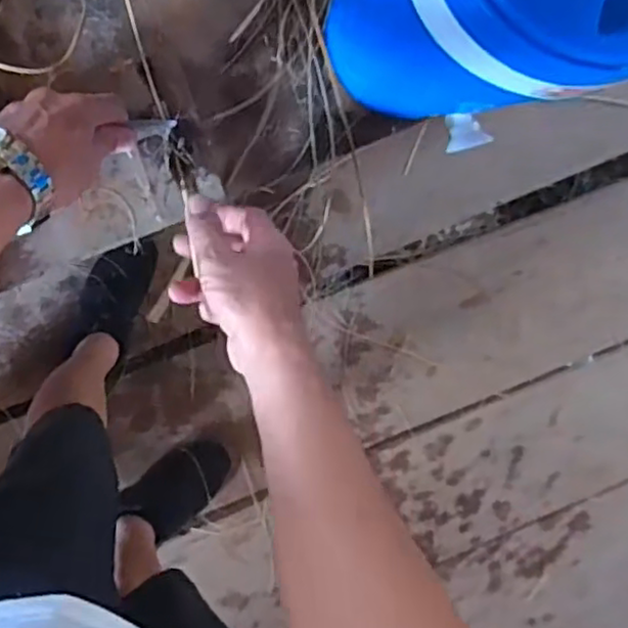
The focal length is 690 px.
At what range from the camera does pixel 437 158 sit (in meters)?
1.30

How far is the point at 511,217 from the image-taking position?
4.685ft

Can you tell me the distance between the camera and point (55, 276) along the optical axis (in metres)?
1.15

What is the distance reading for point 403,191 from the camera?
4.294 ft

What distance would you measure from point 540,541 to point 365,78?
1.16 meters

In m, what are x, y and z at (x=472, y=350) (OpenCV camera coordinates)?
(0.287, 0.059, 1.377)

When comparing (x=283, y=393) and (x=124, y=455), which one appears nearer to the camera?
(x=283, y=393)

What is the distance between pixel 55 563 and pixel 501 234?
1061 mm

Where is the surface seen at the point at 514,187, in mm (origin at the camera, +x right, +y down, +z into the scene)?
(374, -247, 1359)

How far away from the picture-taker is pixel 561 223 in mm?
1387

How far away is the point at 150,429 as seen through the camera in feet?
4.10

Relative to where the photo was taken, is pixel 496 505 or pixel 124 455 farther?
pixel 496 505

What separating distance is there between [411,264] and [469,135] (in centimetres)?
79.6

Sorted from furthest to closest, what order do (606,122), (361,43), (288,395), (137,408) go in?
(606,122)
(137,408)
(361,43)
(288,395)

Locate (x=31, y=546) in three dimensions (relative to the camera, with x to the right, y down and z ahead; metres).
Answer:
(-0.224, 0.181, 0.549)

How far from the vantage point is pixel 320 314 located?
1.31 m

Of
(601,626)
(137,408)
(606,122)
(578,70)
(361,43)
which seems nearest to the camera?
(578,70)

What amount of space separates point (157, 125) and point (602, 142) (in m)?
1.12

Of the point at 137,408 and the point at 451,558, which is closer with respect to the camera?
the point at 137,408

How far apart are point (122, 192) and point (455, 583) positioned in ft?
3.78

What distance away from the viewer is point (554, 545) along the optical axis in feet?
4.83

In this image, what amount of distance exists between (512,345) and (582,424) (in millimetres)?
208

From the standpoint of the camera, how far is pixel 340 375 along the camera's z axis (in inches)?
52.19
